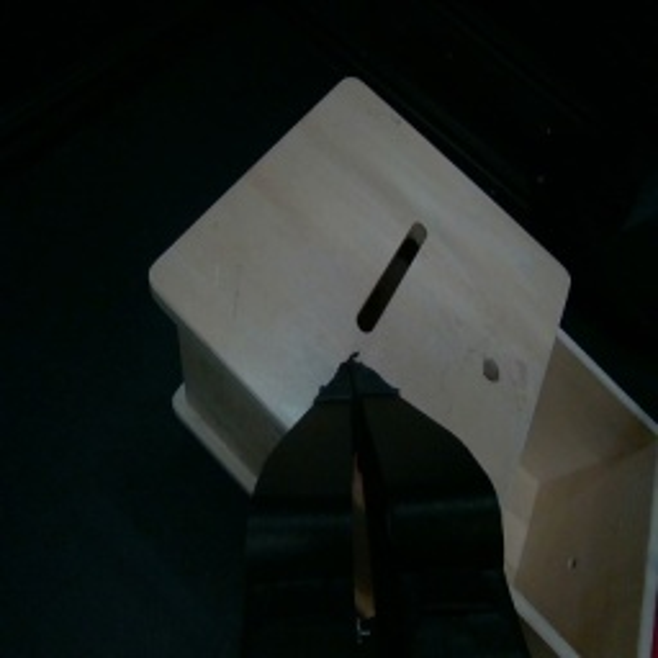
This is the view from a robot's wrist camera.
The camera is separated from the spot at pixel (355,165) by eight inches.
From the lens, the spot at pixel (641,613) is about seven inches away.
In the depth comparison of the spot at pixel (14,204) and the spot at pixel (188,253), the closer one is the spot at pixel (188,253).
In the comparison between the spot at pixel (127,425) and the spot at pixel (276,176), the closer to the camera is the spot at pixel (276,176).
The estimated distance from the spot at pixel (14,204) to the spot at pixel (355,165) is ten inches.
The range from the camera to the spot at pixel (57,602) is eight inches.
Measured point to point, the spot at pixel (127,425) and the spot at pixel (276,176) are six inches apart.
